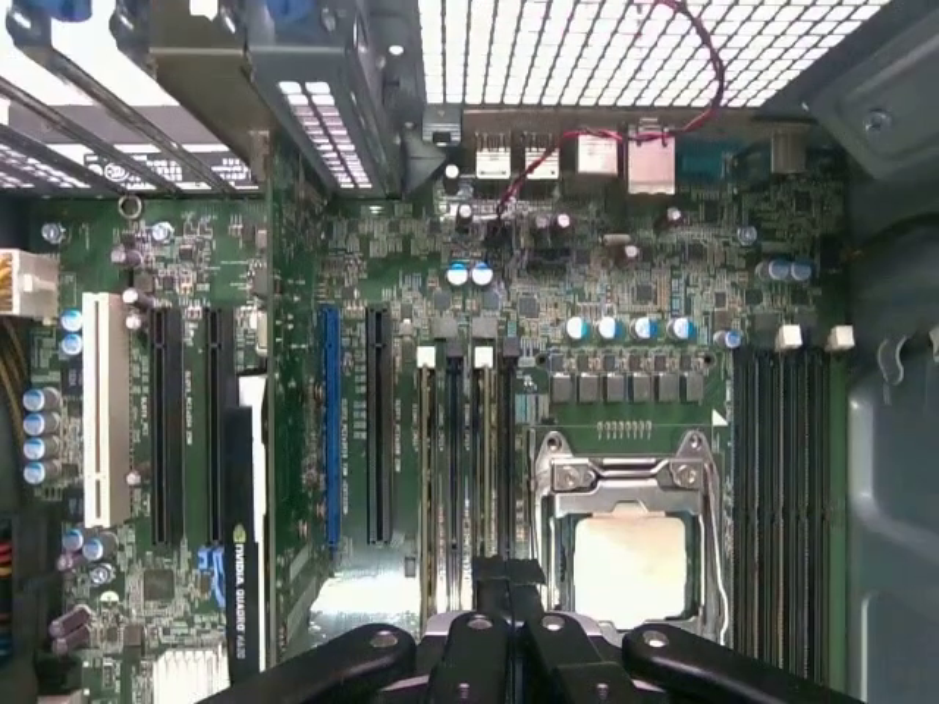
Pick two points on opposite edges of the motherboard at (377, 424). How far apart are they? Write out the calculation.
Physical span ≈ 26.8 cm
Opposite edges: (45, 432), (738, 417)
Span in the image = √((738 − 45)² + (432 − 417)²) = 693 px
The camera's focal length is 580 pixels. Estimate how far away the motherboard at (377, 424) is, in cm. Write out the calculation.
Distance = focal length × physical span ÷ span in the image = 580 × 26.8 ÷ 693 = 22.4 cm
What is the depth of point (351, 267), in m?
0.23
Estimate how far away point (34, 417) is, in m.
0.21
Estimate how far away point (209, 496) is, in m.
0.22
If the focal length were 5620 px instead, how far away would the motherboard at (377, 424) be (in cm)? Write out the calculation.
Distance = focal length × physical span ÷ span in the image = 5620 × 26.8 ÷ 693 = 217.3 cm
